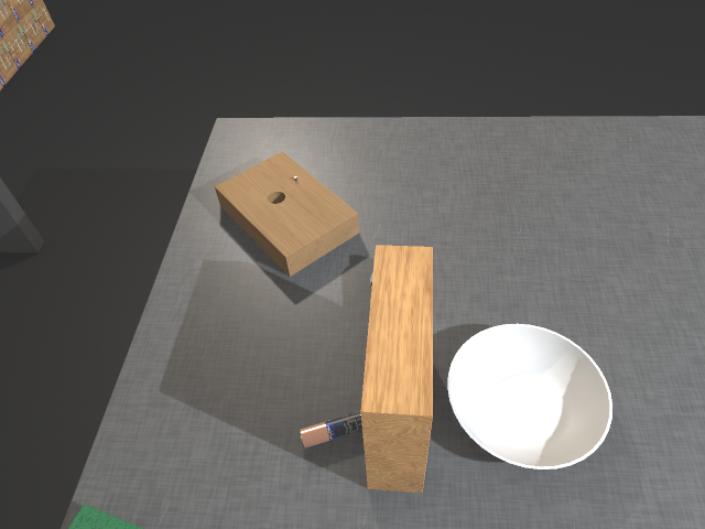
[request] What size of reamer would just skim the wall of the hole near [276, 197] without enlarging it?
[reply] approx. 0.03 metres
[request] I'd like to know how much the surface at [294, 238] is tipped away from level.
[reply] approx. 0°
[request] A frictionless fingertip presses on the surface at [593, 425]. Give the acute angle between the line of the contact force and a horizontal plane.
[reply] approx. 42°
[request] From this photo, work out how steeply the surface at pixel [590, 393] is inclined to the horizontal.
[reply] approx. 47°
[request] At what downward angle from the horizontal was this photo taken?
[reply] approx. 49°
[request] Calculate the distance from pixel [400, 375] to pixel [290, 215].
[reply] approx. 0.40 metres
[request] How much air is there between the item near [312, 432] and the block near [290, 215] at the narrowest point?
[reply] approx. 0.23 metres
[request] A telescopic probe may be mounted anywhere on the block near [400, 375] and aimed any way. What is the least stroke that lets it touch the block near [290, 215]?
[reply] approx. 0.16 metres
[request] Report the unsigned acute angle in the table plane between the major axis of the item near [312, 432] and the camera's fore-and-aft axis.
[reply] approx. 77°
